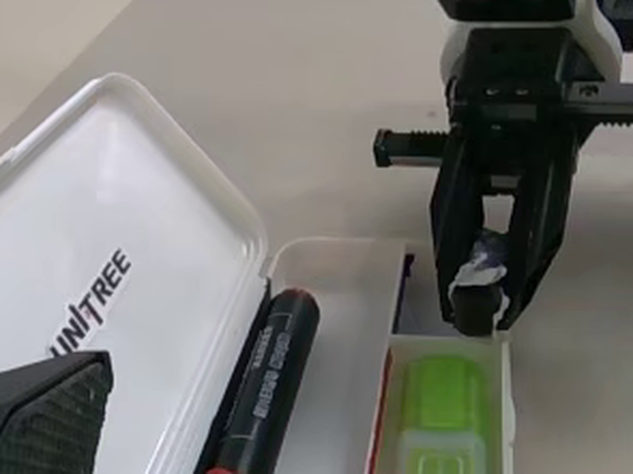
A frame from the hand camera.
1. Tell me the distance from the camera to pixel (312, 391). No need to be exact. Reply in plain English.
Measured from the camera, pixel (312, 391) is 26 cm away.
2. How far is pixel (513, 123) from me, looking through this camera? No need to be exact. Reply in plain English.
In this image, the depth of pixel (513, 123) is roughly 28 cm.
3. I want to know how far pixel (164, 232) is from the camera. No need to be exact. Reply in plain English.
Seen from the camera, pixel (164, 232) lies at a depth of 29 cm.
4. Give me the range from the camera to pixel (554, 434). No need to be exact. Reply in plain English.
The camera's distance to pixel (554, 434) comes out to 24 cm.
